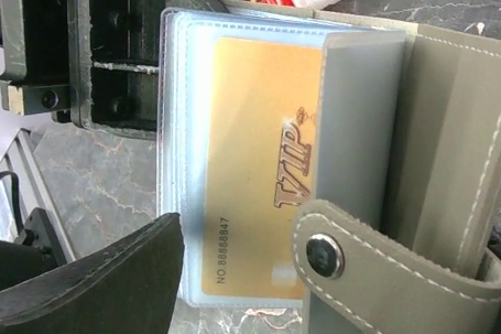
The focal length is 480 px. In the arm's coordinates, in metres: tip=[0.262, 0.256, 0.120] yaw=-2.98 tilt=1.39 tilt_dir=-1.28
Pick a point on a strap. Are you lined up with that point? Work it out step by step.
Strap: at (423, 309)
Spot straight below the gripper: (317, 221)
Offset right in the image ≈ 0.049 m
Offset up in the image ≈ -0.036 m
Image right, in the arm's axes = (cos(yaw), sin(yaw)) = (cos(-2.98), sin(-2.98)) = (-0.987, -0.161)
Image up, in the arm's axes = (-sin(yaw), cos(yaw)) = (0.161, -0.987)
Move = offset right × image right + offset up × image up = 0.049 × (-0.987, -0.161) + (-0.036) × (0.161, -0.987) = (-0.054, 0.028) m
New position = tip + move = (0.262, 0.256) + (-0.054, 0.028) = (0.208, 0.284) m
Length of the move = √((-0.054)² + 0.028²) = 0.061 m
Lined up (within 0.02 m)? 0.061 ≥ 0.02, so no
